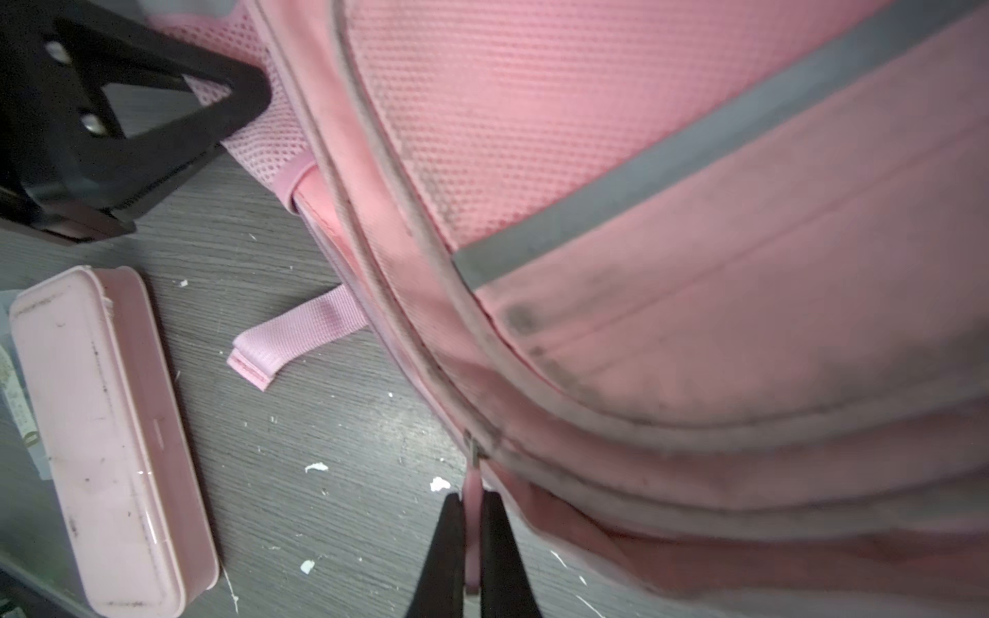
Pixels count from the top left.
- In the gripper's frame, what is the left/right and up/down move toward the bag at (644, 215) in millimetres? Return JSON. Positive means right and down.
- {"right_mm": 38, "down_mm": -71}
- Would a 200 millimetres advance of the TCP along its approach vector fall short of the strap at (331, 316)? Return JSON.
- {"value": false}
- Say whether the pink pencil case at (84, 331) is left of the gripper. Return JSON.
- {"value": true}
- How far is the strap at (331, 316) laterally from where the fingertips are in millimetres? Return JSON. Count right as positive.
- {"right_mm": -72}
- What's the z-distance of the bag from the camera in millimetres? Return JSON.
- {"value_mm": 75}
- How far in the gripper's pointing direction does the pink pencil case lie beyond the fingertips in millimetres? Return JSON.
- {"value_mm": 110}
